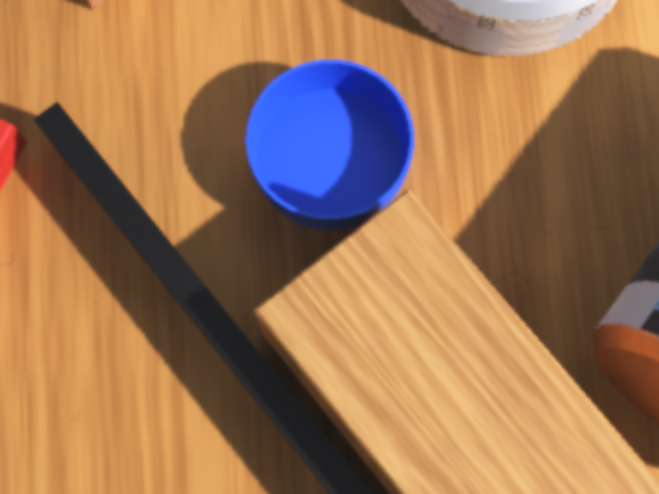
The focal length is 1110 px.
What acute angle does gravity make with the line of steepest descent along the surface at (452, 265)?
90°

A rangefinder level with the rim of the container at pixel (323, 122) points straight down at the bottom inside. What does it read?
0.018 m

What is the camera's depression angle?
76°

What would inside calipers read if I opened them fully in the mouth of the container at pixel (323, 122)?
0.049 m

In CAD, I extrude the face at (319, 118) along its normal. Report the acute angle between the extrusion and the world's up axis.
0°

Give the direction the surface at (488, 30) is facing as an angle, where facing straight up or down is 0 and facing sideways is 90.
90°

